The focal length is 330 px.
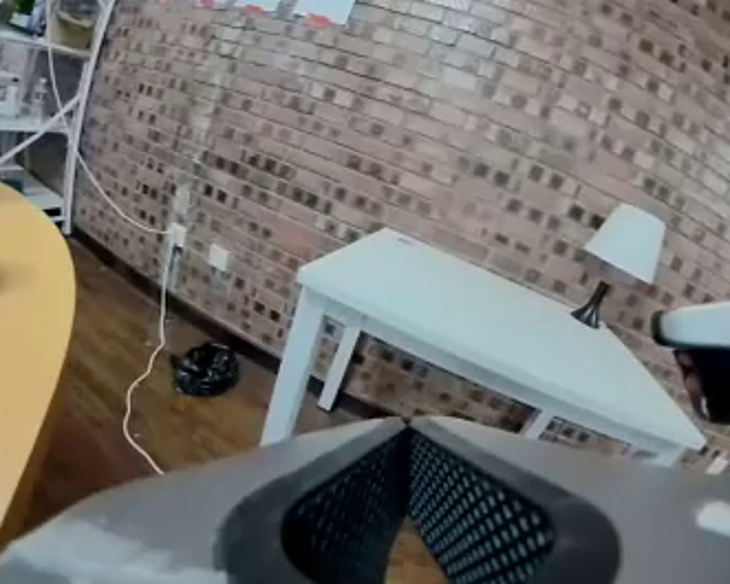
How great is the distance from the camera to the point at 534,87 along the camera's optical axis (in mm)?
828

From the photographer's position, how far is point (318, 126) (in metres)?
1.069

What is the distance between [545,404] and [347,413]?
96.4cm

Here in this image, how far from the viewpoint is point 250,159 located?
118.1 centimetres

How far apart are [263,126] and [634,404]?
1351 millimetres

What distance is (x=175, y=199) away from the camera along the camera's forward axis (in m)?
1.342

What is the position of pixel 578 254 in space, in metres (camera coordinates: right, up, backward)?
(0.680, 0.108, -0.937)

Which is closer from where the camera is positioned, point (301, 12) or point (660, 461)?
point (660, 461)

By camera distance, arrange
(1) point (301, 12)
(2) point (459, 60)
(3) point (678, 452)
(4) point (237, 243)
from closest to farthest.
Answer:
(3) point (678, 452) < (2) point (459, 60) < (1) point (301, 12) < (4) point (237, 243)

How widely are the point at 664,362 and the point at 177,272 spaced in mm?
2024

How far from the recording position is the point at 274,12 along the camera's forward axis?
38.78 inches

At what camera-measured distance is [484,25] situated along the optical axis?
0.813 meters

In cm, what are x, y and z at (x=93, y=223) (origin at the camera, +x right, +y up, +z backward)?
(-151.3, 33.8, -157.8)

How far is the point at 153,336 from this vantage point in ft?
4.330

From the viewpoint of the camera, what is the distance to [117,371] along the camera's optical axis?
1.088m

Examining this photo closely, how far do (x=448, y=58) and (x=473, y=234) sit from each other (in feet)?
1.903

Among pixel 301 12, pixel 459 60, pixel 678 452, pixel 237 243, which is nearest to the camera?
pixel 678 452

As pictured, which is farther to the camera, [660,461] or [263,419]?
[263,419]

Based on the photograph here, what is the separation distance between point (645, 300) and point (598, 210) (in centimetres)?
35.8

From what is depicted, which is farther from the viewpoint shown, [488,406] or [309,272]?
[488,406]

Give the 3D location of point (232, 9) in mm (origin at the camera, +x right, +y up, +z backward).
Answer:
(-558, 1103, -1025)

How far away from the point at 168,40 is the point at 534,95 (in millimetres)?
1534

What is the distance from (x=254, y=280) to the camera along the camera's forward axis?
1324 millimetres
